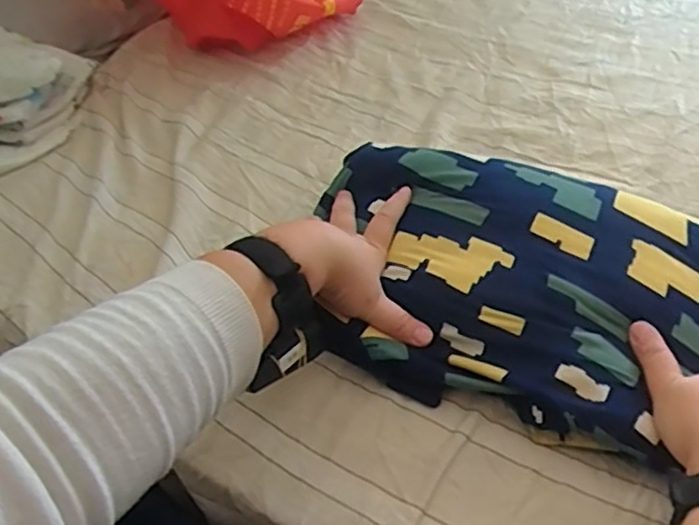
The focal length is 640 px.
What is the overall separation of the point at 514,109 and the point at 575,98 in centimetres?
7.7

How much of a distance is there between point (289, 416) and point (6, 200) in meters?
0.492

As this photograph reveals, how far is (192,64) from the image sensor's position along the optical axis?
3.259 ft

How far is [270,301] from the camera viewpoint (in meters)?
0.412

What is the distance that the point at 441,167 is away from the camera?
57.3 cm

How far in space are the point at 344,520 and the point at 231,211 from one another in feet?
1.187

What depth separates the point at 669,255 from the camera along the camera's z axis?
477mm

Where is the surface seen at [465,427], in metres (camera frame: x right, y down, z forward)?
(0.084, 0.120, 0.462)

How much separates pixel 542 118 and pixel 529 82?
3.17 inches

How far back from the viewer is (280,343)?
1.454 feet

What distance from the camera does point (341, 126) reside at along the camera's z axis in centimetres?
78.0

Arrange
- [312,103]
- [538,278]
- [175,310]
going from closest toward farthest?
[175,310] → [538,278] → [312,103]

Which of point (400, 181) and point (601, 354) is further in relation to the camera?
point (400, 181)

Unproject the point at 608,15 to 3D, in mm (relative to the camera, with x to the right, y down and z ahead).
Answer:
(377, -359, 917)

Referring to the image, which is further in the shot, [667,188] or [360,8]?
[360,8]

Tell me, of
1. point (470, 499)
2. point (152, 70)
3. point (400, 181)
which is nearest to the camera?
point (470, 499)

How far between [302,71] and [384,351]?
52.7cm

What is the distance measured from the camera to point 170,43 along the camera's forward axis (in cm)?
98.1

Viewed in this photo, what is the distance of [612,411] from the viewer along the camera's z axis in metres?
0.419

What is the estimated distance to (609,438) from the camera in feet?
1.367

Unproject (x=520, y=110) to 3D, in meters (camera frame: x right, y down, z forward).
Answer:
(0.206, -0.183, 0.766)

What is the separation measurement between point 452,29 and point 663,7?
309 mm

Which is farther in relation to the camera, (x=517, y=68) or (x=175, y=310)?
(x=517, y=68)
